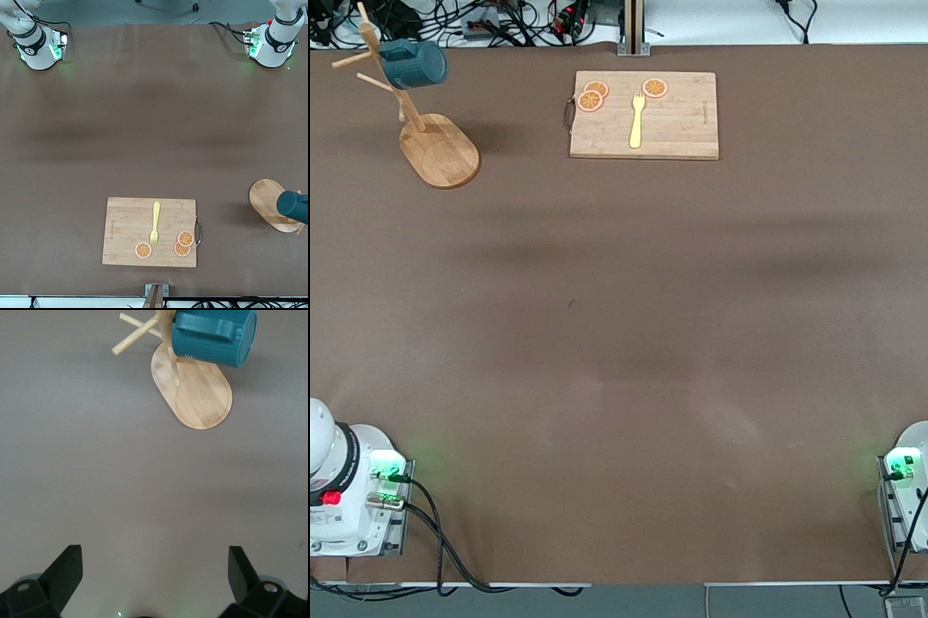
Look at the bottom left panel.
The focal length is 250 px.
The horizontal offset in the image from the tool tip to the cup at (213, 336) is 2.5 inches right.
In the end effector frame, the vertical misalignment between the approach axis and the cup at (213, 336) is 8.3 inches up.
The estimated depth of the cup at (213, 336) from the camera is 12.2 inches.
